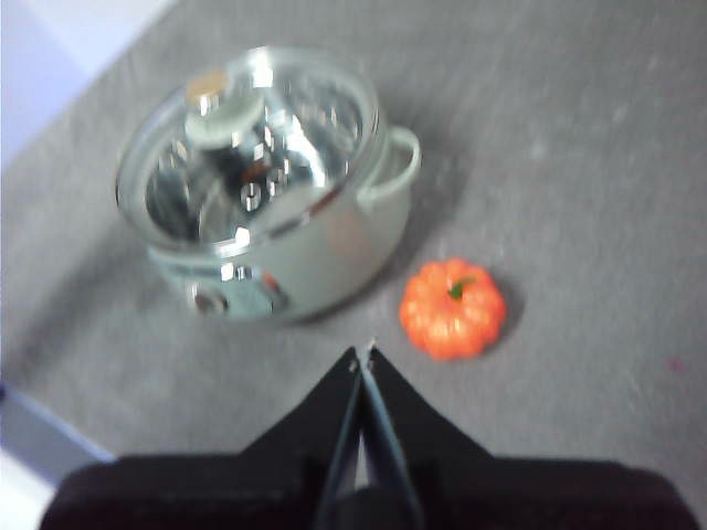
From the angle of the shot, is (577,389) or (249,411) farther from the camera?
(249,411)

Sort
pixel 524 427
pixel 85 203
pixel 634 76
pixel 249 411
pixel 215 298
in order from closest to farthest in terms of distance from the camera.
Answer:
pixel 524 427
pixel 215 298
pixel 249 411
pixel 634 76
pixel 85 203

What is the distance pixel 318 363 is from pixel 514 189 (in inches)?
9.88

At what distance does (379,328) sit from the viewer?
1.468ft

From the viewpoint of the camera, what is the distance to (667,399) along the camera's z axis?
1.154ft

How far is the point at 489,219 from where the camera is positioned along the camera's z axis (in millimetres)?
476

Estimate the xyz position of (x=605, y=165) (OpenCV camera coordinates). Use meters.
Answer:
(0.228, -0.092, 0.470)

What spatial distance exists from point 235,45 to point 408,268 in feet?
1.738

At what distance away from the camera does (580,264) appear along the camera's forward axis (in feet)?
1.395

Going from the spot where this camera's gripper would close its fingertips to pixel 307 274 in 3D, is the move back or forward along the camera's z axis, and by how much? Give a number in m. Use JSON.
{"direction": "forward", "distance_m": 0.263}

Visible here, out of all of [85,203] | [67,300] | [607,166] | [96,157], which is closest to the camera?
[607,166]

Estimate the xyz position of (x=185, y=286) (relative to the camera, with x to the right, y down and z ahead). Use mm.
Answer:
(-144, 19, 405)

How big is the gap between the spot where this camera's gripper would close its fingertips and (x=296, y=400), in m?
0.317

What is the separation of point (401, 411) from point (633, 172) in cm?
44.9

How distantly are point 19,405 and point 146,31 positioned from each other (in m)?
0.699

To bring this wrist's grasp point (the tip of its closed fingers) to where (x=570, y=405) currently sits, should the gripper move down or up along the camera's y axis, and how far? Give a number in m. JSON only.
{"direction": "down", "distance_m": 0.079}

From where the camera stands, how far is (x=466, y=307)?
0.379 metres

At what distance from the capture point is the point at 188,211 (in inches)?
19.94

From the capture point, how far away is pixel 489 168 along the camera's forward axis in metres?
0.508

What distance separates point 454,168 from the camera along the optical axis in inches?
20.54

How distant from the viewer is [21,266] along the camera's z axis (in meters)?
0.636

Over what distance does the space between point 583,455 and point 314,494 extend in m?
0.342

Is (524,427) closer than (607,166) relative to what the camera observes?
Yes

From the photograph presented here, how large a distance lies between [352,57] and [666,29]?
0.371 metres

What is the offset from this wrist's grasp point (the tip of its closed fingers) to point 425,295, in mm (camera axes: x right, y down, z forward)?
(50, -1, 258)

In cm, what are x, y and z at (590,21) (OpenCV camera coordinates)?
(26.6, -28.2, 58.3)

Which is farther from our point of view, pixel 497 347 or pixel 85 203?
pixel 85 203
